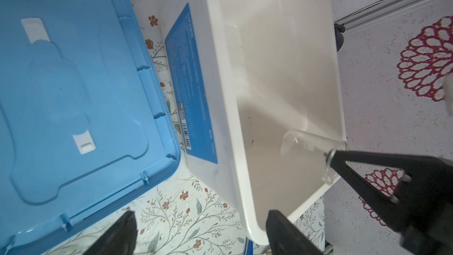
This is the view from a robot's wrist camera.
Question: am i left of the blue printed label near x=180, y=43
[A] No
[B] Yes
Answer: [A]

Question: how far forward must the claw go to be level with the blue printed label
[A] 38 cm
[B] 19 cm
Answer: [B]

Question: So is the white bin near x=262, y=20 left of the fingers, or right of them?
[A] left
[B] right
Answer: [B]

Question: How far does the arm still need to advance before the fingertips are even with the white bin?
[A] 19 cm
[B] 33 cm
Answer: [B]

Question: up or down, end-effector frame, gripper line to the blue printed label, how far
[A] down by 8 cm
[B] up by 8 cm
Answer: [B]

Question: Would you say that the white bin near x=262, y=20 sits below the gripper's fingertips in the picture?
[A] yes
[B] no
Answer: [B]

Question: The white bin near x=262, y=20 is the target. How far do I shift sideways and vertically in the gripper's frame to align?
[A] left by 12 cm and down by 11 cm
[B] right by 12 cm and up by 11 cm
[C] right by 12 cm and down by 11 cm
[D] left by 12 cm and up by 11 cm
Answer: [B]

